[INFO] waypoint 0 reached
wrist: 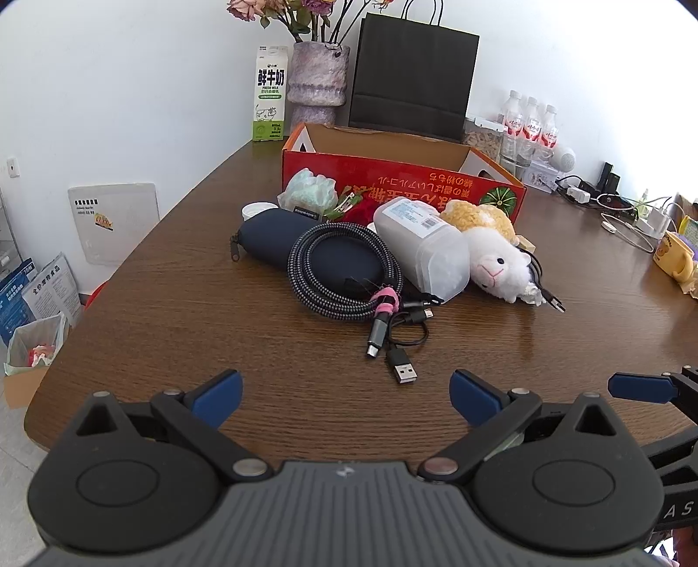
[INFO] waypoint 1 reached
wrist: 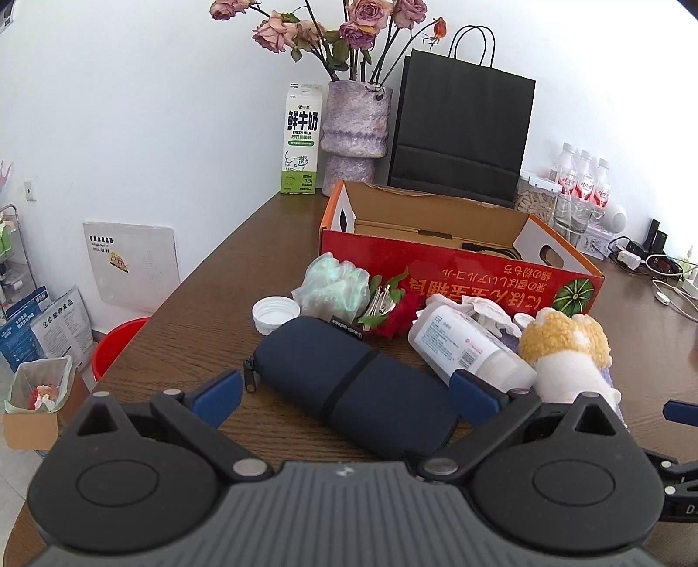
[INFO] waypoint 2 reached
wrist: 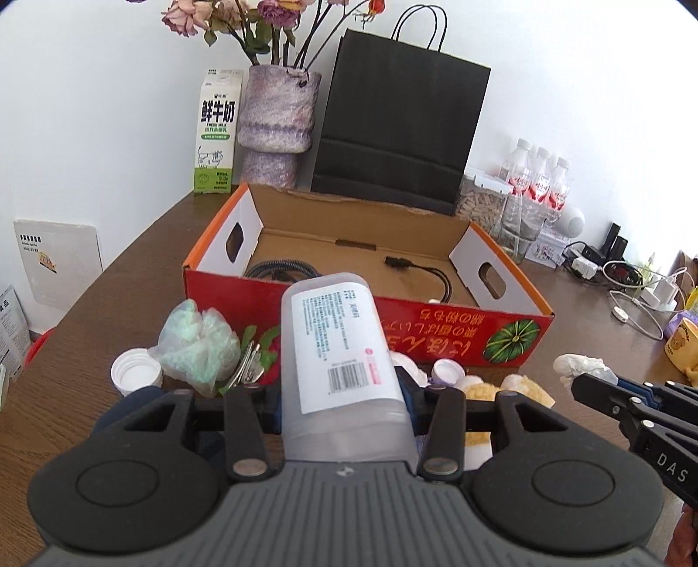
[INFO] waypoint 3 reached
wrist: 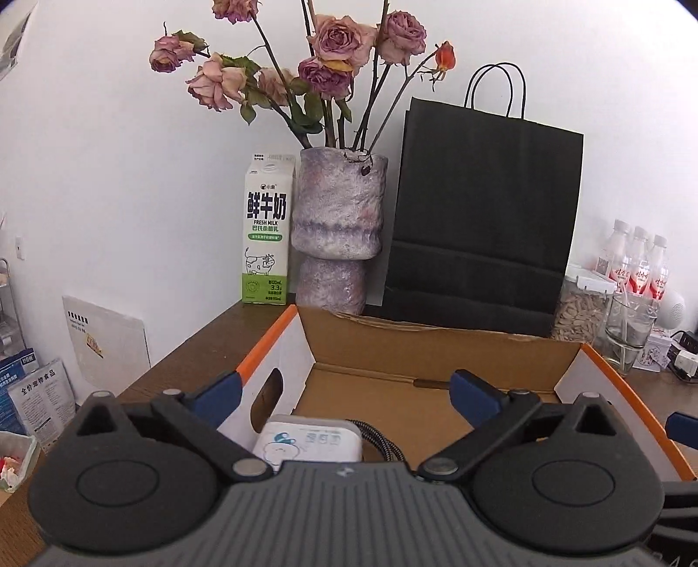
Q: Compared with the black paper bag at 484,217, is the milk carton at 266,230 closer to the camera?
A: no
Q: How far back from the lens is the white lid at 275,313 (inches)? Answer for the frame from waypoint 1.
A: Roughly 10.6 in.
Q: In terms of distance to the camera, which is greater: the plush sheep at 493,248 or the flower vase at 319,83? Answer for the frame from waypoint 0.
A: The flower vase is deeper.
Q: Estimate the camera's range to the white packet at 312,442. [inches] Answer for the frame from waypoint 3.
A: I'd say 6.7 in.
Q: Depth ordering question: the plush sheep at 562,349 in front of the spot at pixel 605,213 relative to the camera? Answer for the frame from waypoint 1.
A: yes
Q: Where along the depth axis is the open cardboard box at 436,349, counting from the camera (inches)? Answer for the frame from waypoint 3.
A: Estimated at 12.5 in.
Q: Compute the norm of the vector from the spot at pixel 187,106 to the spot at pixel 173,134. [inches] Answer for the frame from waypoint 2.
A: Around 2.7 in, point to point.
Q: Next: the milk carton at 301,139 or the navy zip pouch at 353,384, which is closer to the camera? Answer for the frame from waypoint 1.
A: I'd say the navy zip pouch.
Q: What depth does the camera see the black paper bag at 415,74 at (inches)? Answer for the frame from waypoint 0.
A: Depth: 22.6 in.
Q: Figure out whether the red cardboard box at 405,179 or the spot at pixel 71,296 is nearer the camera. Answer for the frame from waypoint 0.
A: The red cardboard box at 405,179.
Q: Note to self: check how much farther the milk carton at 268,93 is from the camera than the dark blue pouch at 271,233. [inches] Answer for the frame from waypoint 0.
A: Around 13.2 in, I think.
